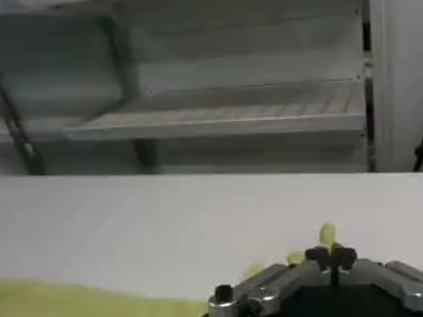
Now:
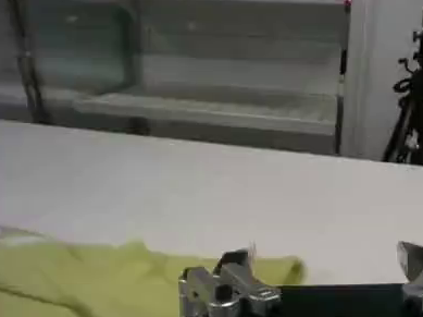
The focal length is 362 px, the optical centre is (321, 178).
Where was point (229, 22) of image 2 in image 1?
[224, 11]
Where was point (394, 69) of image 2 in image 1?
out of view
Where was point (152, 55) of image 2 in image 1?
[147, 63]
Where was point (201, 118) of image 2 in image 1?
[206, 129]
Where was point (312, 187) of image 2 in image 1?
[360, 237]
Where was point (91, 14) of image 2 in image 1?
[73, 29]
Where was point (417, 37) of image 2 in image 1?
out of view
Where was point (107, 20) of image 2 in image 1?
[90, 32]
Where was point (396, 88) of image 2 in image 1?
out of view
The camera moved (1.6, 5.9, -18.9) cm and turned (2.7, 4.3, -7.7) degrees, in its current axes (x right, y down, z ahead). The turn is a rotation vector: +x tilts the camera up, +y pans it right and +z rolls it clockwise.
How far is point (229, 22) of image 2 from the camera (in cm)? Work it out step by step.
Same point in image 1: (224, 11)
Lens distortion: small
Without the rotation = (224, 11) rotated by (-2.7, -4.3, 7.7) degrees = (219, 15)
Parallax in x = 219 − 229 = -10 px
Pixels from centre = 219 − 321 = -102 px
Depth = (focal length × move right − pixels from centre × move ahead) ÷ parallax = (362 × 1.6 − (-102) × (-18.9)) ÷ (-10) = (579.2 − 1927.8) ÷ (-10) = -1348.6 ÷ (-10) = 134.9 cm
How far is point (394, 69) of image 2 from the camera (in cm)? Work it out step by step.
Same point in image 1: out of view, so can't triangulate
Estimated depth ≈ 145.4 cm
